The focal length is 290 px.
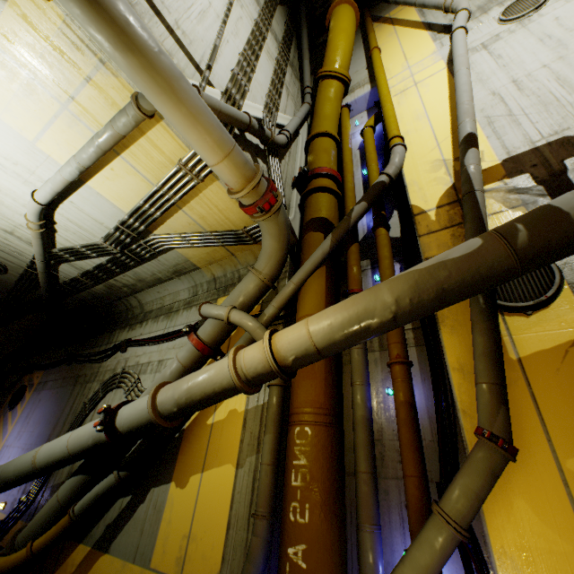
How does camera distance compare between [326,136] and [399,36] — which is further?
[399,36]

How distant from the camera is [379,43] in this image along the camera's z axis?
28.9ft

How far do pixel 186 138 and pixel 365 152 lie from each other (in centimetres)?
434

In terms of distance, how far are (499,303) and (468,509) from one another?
2115 millimetres

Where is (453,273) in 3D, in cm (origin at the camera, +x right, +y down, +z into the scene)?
(152, -12, 262)

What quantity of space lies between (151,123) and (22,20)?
148 centimetres

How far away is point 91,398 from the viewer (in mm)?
7176

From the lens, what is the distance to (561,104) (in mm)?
4285

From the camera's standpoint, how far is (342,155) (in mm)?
6934

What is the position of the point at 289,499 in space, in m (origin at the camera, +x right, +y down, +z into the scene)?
(0.03, 2.44, 3.29)

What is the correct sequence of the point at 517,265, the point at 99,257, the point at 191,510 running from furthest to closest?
the point at 99,257 > the point at 191,510 > the point at 517,265

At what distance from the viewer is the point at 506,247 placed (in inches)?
97.6

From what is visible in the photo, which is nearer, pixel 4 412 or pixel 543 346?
pixel 543 346

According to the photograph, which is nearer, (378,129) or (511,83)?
(511,83)

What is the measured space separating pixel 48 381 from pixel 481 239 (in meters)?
12.1

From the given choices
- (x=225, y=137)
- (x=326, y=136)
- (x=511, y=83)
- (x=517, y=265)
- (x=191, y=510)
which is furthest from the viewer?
(x=326, y=136)

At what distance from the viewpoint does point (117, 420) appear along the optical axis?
4.20m

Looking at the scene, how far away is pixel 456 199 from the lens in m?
4.43

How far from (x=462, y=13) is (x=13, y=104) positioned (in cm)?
833

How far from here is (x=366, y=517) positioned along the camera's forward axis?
3053mm

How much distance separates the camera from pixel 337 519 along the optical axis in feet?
10.3

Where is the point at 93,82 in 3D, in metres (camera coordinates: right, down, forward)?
(-2.46, -2.60, 3.66)

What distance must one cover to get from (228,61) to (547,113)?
216 inches
